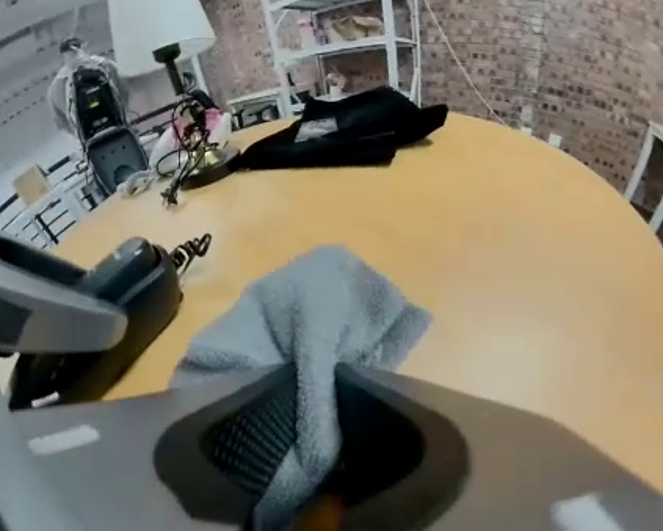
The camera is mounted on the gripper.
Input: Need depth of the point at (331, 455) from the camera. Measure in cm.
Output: 9.0
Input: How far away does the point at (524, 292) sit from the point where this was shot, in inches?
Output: 5.3
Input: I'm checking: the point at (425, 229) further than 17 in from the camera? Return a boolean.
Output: False
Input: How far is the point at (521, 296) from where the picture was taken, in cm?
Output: 13.3
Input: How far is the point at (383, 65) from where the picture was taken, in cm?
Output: 163.4
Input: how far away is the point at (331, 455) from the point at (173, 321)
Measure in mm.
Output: 144
